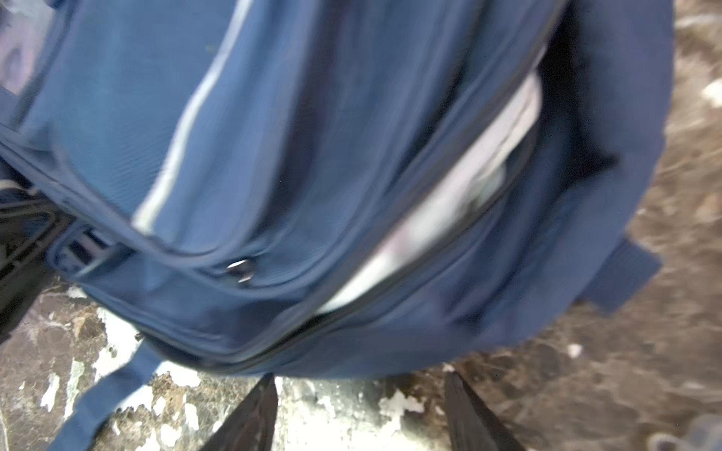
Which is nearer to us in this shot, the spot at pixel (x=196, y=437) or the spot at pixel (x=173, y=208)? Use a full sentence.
Measured from the camera, the closer of the spot at pixel (x=196, y=437) and the spot at pixel (x=173, y=208) is the spot at pixel (x=173, y=208).
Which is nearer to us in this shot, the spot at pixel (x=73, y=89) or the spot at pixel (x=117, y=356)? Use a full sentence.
Measured from the camera, the closer of the spot at pixel (x=73, y=89) and the spot at pixel (x=117, y=356) is the spot at pixel (x=73, y=89).
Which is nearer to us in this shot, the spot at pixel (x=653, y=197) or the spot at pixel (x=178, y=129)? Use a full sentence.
Measured from the camera, the closer of the spot at pixel (x=653, y=197) and the spot at pixel (x=178, y=129) is the spot at pixel (x=178, y=129).
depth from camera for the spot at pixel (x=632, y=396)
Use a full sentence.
In camera coordinates, the spot at pixel (x=632, y=396) has a depth of 98 millimetres.
